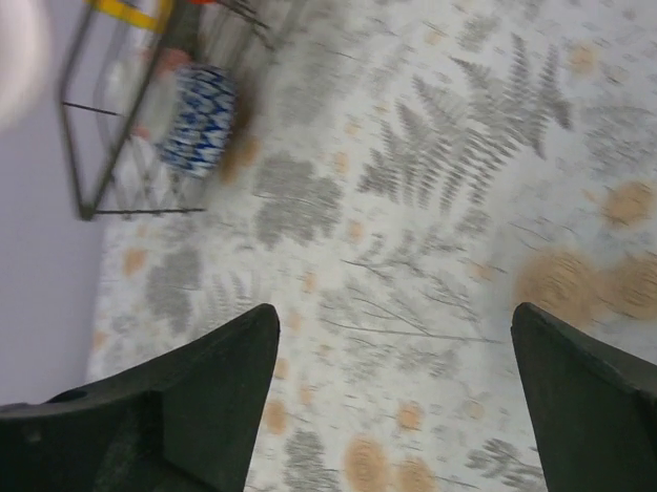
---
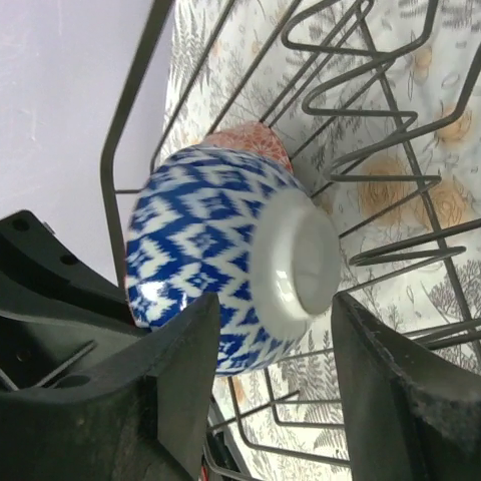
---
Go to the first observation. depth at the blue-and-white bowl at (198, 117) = 402 millimeters
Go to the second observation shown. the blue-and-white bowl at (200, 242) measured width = 82 millimeters
